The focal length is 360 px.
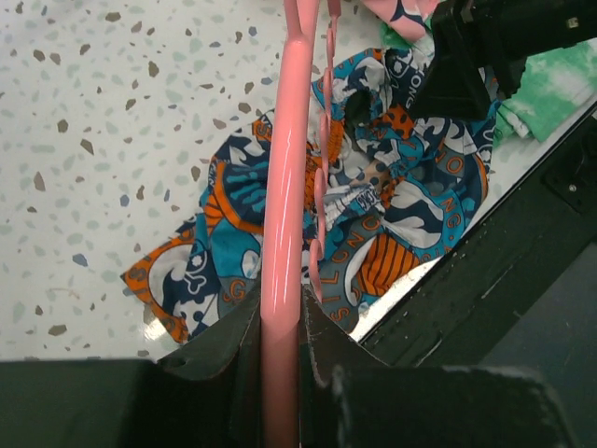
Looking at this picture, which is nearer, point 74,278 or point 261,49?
point 74,278

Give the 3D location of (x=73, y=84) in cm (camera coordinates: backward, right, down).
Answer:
(-48.7, -31.3, -19.3)

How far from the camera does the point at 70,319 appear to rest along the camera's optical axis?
429 millimetres

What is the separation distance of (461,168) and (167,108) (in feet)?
1.288

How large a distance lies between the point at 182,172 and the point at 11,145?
8.87 inches

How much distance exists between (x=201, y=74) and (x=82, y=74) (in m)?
0.160

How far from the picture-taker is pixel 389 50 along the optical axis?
440mm

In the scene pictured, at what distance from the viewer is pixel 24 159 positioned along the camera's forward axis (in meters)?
0.464

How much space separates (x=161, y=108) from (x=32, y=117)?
0.557 feet

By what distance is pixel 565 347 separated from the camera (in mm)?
442

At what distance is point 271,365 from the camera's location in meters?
0.096

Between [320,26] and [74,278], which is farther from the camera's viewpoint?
[320,26]

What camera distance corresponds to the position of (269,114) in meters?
0.447

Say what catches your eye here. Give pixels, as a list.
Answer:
- pink arched plastic hanger (282, 188)

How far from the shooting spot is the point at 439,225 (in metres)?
0.448

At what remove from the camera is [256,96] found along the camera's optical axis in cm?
49.3

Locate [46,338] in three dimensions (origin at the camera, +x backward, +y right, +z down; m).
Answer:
(-0.424, -0.305, 0.131)
